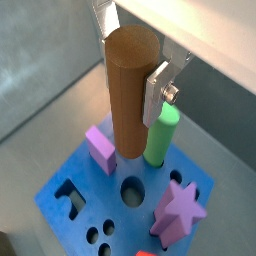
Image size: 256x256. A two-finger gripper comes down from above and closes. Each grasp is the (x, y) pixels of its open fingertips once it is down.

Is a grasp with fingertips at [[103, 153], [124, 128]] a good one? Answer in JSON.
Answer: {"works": false, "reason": "finger_hits_object"}

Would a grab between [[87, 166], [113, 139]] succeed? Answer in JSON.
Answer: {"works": true}

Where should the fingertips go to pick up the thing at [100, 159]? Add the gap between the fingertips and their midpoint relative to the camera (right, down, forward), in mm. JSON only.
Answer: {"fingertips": [[90, 172], [111, 136]], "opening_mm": 63, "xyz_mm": [-42, 34, 279]}

